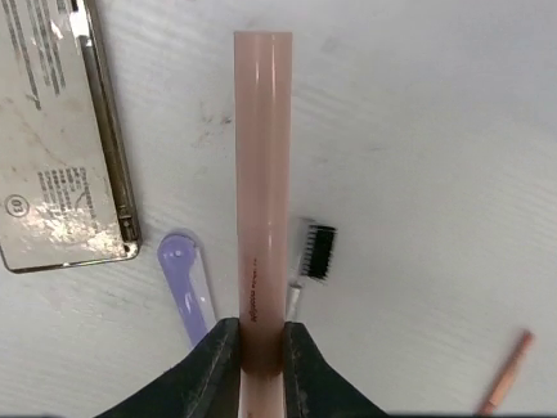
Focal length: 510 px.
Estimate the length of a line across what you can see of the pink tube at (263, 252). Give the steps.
Real size ≈ 1.3 cm
Opposite edges: (239, 252), (286, 252)
Size in the image = 286 − 239 = 47 px
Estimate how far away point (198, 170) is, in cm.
19.5
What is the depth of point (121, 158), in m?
0.18
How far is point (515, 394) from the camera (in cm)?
24.6
